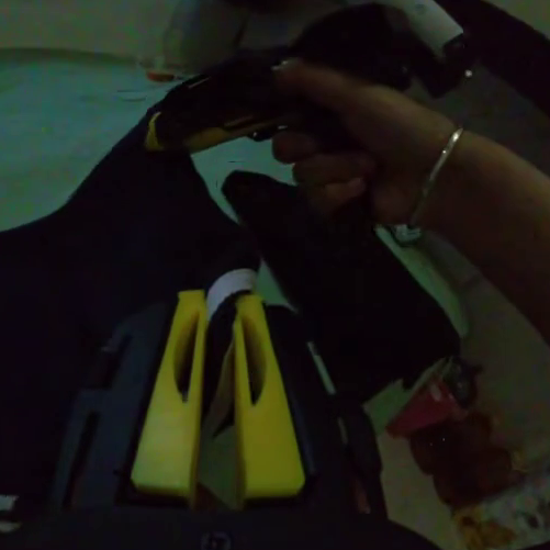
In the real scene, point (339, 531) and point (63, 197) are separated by 60.6 cm, point to point.
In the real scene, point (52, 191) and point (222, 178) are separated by 40.6 cm, point to point.
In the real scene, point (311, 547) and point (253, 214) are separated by 59.7 cm, point to point.
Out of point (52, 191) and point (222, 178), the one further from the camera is point (222, 178).
